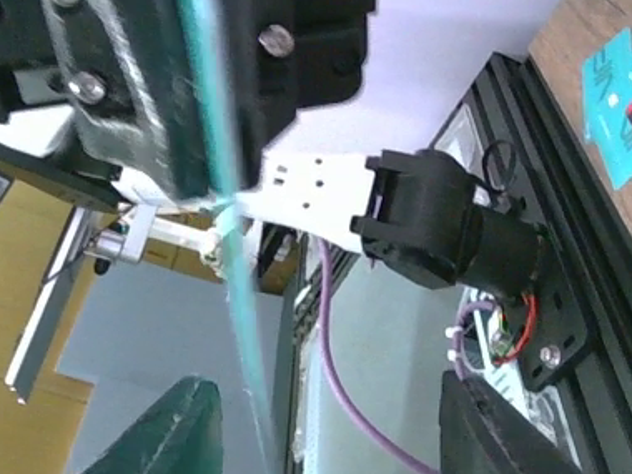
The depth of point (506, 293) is 19.8 in.
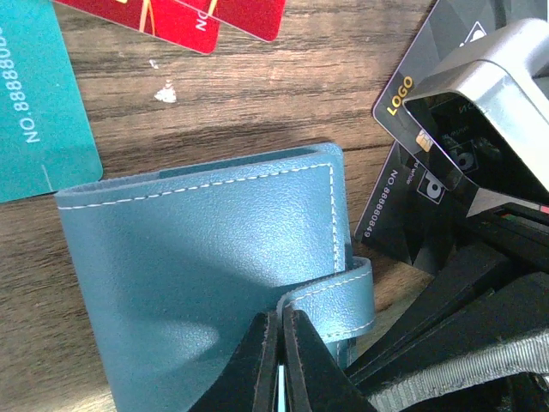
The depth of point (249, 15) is 3.5 in.
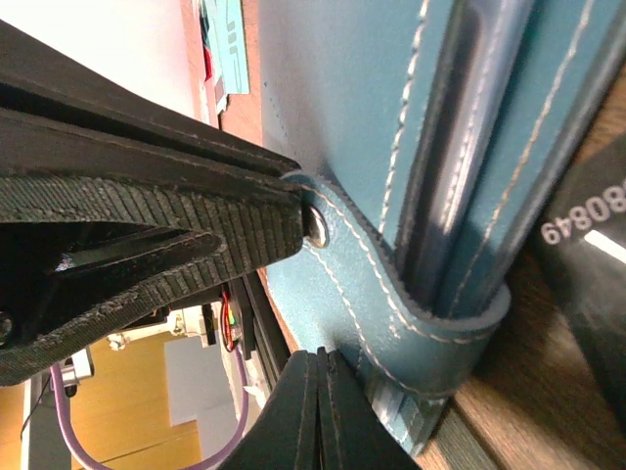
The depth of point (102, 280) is 3.3 in.
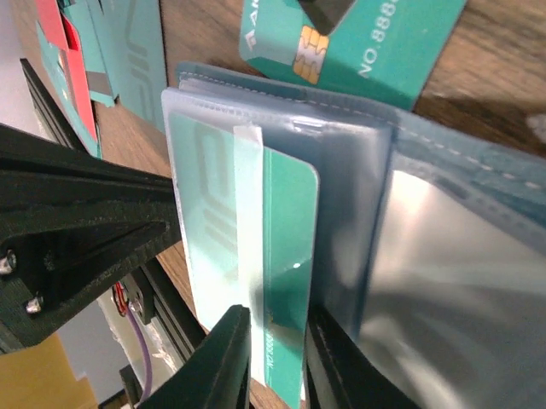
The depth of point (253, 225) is 3.2 in.
